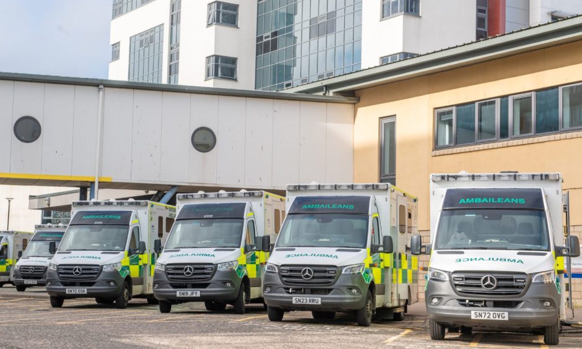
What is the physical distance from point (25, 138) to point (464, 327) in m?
15.8

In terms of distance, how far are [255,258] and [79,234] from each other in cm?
484

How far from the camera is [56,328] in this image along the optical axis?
14453mm

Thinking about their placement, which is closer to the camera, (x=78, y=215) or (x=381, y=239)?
(x=381, y=239)

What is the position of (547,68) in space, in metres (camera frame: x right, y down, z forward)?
(6.51, -2.68, 23.20)

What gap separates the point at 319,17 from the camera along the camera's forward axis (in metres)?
49.7

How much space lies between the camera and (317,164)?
96.0 feet

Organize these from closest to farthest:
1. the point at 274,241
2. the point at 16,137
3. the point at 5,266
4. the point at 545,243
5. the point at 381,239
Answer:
1. the point at 545,243
2. the point at 381,239
3. the point at 274,241
4. the point at 16,137
5. the point at 5,266

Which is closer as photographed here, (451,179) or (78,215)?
(451,179)

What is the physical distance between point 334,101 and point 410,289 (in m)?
11.5

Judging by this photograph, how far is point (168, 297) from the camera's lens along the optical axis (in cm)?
1900

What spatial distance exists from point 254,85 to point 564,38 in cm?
3366

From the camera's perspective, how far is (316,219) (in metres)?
17.2

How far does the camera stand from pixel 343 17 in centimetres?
4750

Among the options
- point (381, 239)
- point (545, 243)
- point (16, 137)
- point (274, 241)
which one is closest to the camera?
point (545, 243)

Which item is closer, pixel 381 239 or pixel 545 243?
pixel 545 243

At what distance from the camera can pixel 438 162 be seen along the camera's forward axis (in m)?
26.5

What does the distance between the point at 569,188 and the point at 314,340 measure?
11310mm

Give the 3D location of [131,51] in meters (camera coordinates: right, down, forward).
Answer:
(-11.25, -8.67, 64.56)

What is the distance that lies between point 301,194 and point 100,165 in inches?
437

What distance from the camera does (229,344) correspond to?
1228 centimetres

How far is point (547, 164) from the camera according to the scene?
2291 centimetres

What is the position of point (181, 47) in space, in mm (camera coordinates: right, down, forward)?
(-6754, -7864, 56562)
